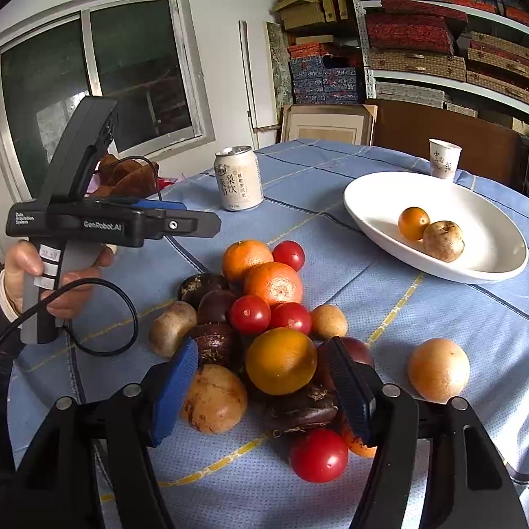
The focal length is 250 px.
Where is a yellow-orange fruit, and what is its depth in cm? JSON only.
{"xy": [280, 361], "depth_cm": 11.7}
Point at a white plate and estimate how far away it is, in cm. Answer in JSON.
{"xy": [477, 265], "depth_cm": 20.3}
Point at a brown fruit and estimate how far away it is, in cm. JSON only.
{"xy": [443, 240], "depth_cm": 19.1}
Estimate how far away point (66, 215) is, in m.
0.114
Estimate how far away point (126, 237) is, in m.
0.129
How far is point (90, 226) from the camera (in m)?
0.122
